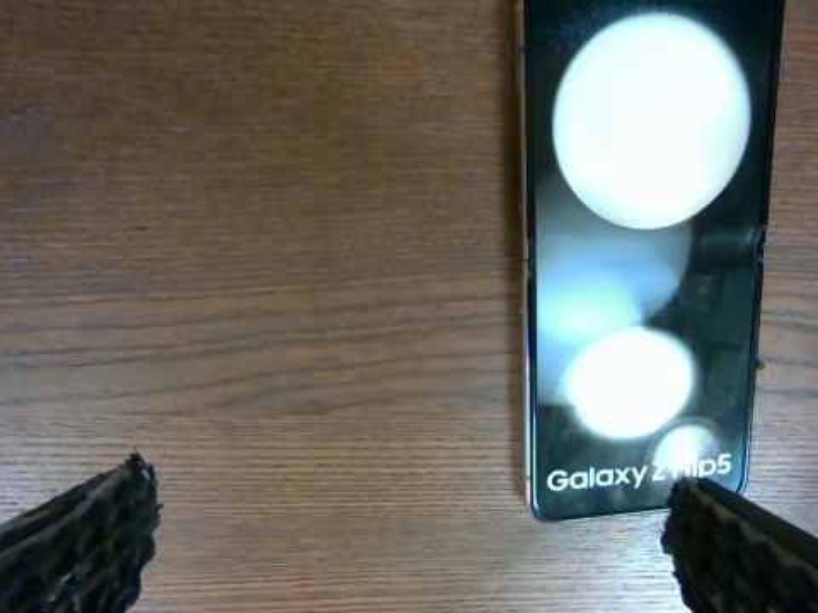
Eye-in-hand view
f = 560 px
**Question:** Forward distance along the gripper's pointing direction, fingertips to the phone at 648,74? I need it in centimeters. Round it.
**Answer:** 9cm

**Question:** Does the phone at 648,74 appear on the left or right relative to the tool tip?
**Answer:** right

